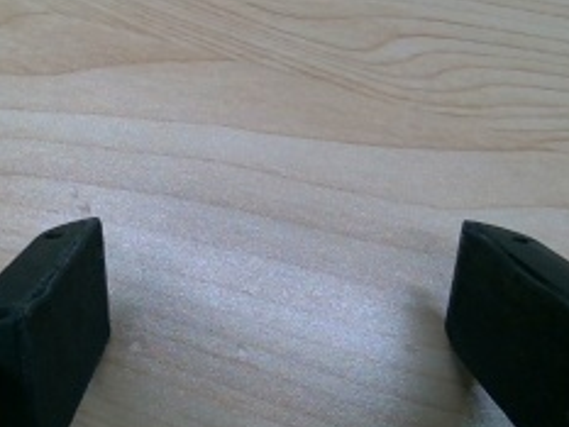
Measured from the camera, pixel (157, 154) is 123 millimetres away.
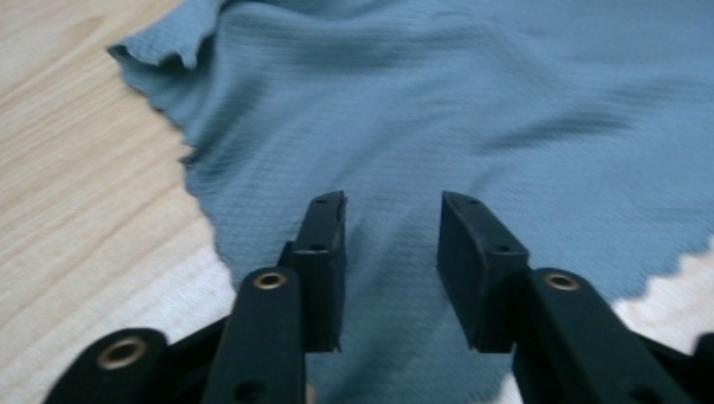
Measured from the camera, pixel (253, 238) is 98 millimetres away.
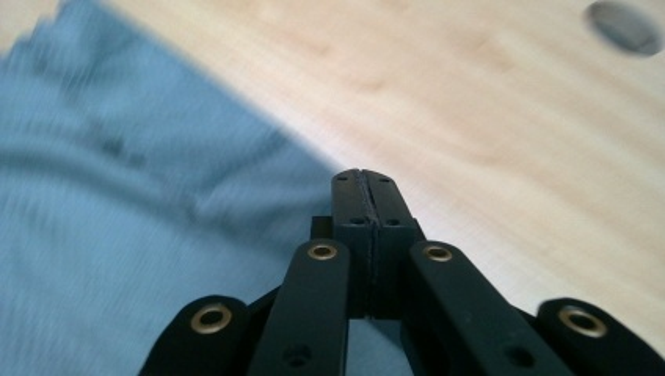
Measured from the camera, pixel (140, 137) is 128 millimetres away.
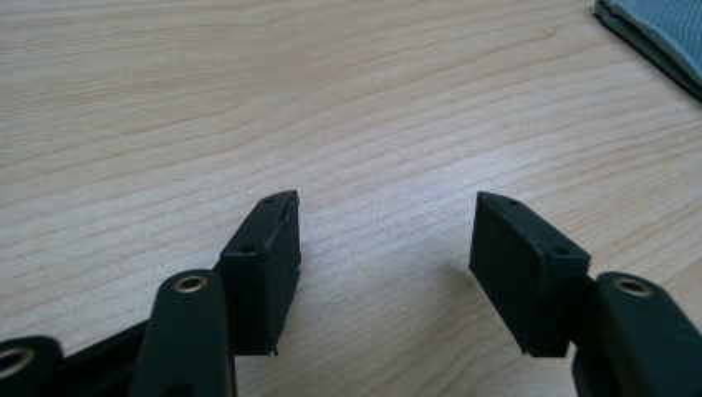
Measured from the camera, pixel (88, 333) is 94 millimetres away.
